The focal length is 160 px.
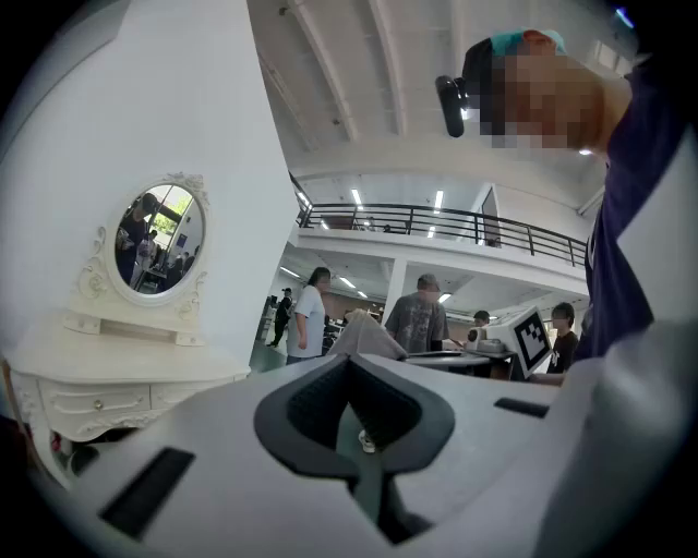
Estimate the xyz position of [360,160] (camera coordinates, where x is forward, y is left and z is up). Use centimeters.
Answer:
(428.5, -36.9, 339.1)

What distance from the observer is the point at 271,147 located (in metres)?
1.045

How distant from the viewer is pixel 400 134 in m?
3.688

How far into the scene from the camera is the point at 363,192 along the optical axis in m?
5.395

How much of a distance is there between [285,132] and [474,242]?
614.6 cm

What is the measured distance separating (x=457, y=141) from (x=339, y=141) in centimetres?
347.8

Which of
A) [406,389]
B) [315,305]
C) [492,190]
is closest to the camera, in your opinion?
[406,389]

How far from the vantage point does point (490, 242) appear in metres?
2.751

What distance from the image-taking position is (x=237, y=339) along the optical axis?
1080mm

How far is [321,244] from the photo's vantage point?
3564mm

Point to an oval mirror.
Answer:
(159, 241)

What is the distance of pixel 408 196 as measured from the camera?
5.001 m

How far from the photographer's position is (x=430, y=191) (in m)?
4.542

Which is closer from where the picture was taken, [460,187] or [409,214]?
[409,214]

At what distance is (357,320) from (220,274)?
109.9 cm

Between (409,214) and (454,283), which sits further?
(454,283)

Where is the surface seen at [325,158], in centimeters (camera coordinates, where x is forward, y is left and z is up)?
(466.2, 72.2, 379.3)

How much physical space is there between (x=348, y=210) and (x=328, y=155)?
2428 millimetres
